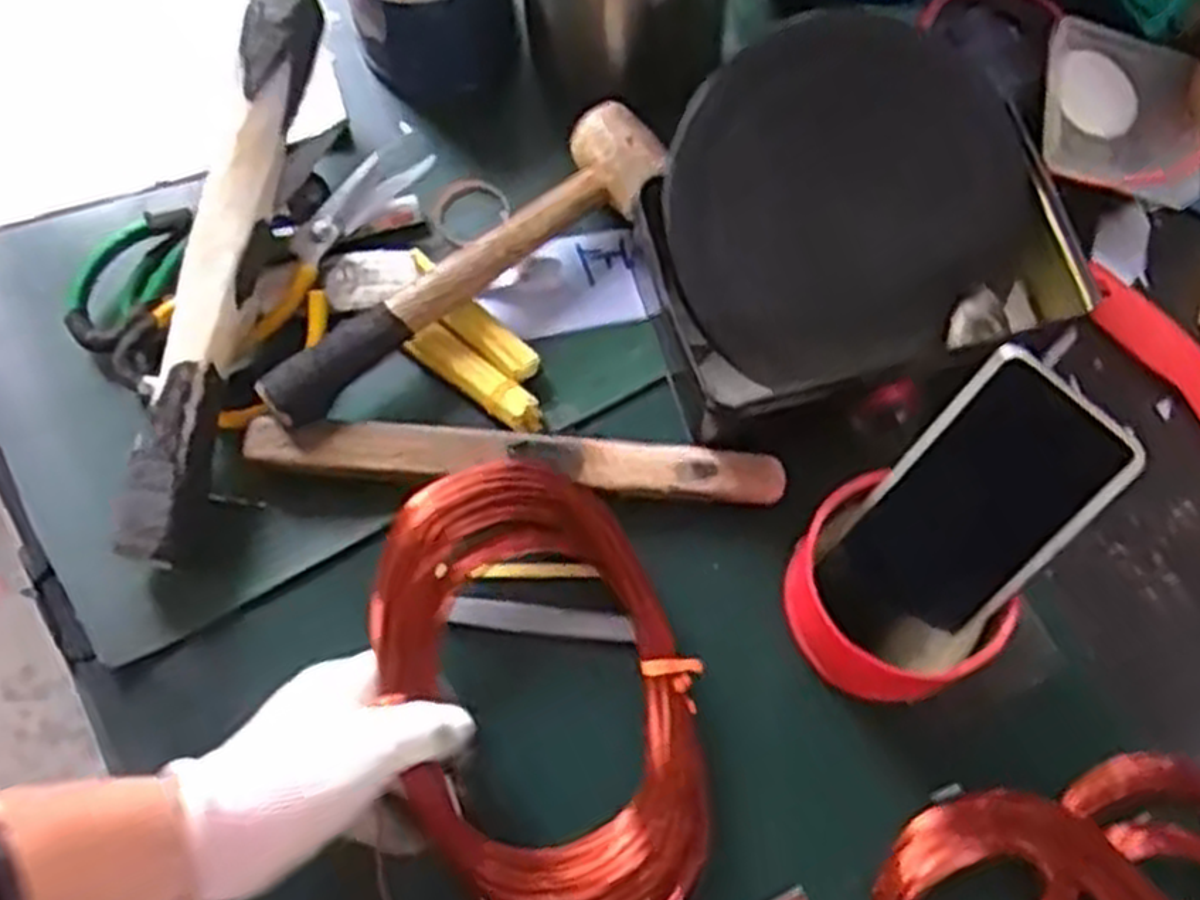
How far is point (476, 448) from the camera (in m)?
0.552
